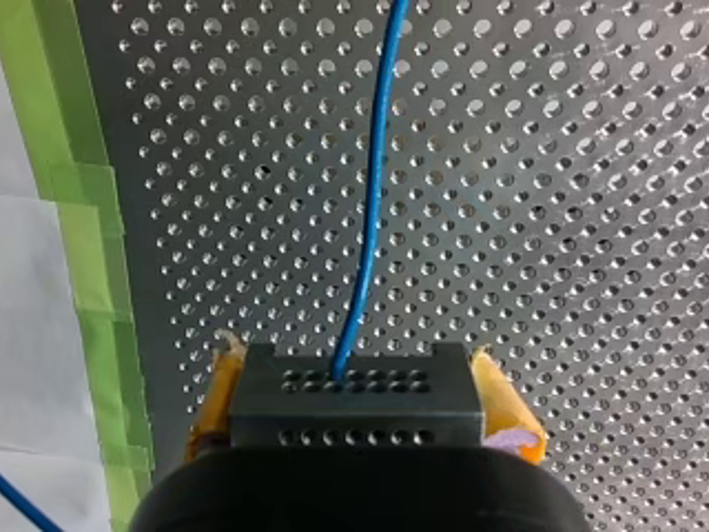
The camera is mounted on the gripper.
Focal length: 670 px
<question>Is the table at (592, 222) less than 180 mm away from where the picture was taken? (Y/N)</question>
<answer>N.</answer>
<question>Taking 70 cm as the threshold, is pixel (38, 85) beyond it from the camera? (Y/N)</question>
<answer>N.</answer>
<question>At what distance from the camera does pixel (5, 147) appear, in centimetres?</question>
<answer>~40.3 cm.</answer>
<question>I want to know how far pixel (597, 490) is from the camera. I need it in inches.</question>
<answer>~19.5 in.</answer>
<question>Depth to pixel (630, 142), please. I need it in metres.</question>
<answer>~0.366 m.</answer>
